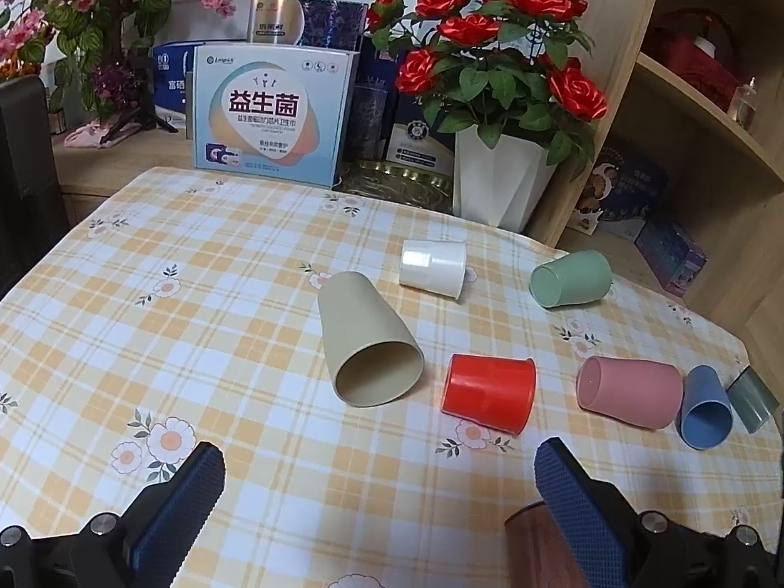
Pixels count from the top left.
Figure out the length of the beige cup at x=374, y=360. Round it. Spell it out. Five inches
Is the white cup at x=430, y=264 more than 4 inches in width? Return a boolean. False
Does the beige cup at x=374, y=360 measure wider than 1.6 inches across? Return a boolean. True
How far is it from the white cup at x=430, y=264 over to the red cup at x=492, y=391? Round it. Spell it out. Six inches
